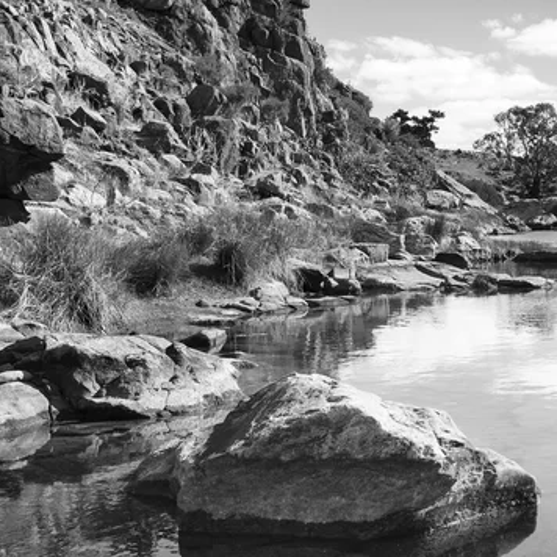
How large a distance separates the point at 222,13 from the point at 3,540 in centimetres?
5642

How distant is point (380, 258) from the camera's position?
26756 mm

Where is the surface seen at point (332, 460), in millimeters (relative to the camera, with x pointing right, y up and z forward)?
(338, -1144, 5446)

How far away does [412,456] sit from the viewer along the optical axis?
5.38 metres

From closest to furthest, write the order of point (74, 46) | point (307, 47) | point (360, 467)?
point (360, 467)
point (74, 46)
point (307, 47)

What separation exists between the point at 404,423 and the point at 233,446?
1.12 meters

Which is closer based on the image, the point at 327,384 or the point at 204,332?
the point at 327,384

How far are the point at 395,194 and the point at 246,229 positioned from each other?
118 feet

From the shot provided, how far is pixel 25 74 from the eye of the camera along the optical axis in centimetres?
3164

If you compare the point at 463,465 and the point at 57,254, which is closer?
the point at 463,465

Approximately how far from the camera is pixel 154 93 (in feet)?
138

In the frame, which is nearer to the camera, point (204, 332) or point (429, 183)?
point (204, 332)

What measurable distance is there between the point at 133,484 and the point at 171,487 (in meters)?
0.49

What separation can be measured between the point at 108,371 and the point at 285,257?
12.3 m

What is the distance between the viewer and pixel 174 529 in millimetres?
5546

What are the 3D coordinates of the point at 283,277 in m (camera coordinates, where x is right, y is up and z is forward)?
(0.12, 0.01, 20.35)

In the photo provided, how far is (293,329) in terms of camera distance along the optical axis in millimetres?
15363

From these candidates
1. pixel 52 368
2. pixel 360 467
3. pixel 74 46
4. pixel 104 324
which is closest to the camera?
pixel 360 467

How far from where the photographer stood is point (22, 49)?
1355 inches

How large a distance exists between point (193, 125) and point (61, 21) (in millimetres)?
8283

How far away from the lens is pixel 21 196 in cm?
1725

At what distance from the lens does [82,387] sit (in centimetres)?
860

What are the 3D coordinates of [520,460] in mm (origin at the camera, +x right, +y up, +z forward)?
(1894, -1430, 6842)
